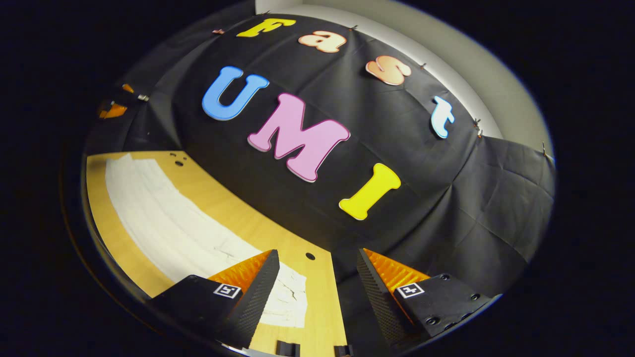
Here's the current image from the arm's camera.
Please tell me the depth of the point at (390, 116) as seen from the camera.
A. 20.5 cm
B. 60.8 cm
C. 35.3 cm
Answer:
B
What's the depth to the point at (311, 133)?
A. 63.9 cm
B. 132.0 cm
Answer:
A
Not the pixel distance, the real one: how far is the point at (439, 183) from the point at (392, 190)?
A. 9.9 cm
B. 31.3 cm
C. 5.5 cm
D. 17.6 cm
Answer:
B
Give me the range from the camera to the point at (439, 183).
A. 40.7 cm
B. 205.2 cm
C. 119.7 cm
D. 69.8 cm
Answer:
D
